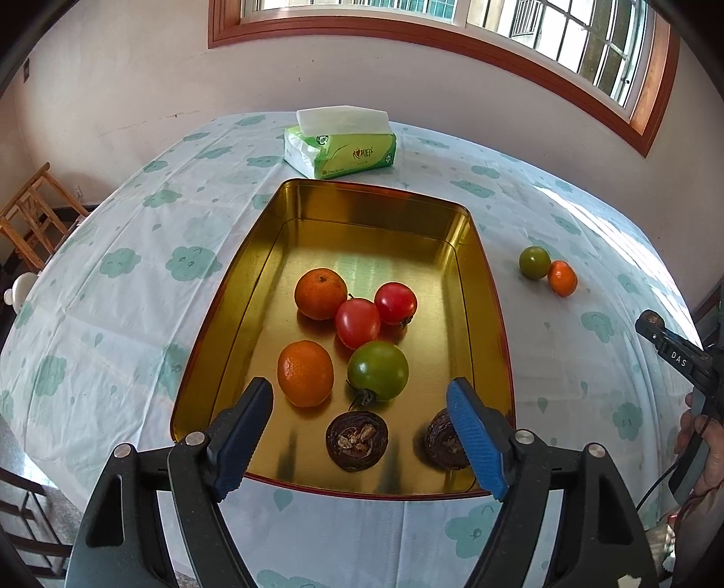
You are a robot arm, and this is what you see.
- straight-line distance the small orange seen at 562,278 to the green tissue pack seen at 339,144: 300mm
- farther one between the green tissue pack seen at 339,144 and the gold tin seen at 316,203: The green tissue pack
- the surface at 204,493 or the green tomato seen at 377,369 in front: The surface at 204,493
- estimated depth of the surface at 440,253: 266mm
